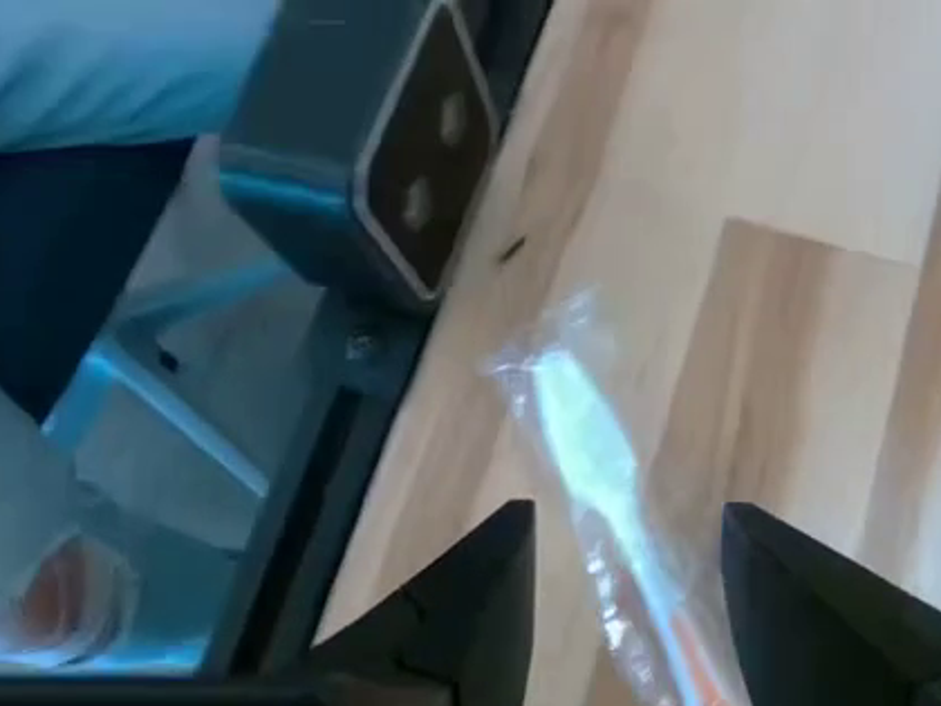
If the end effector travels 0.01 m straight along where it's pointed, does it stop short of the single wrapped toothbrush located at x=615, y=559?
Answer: yes
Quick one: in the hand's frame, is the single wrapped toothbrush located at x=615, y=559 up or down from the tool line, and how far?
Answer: down: 0.022 m
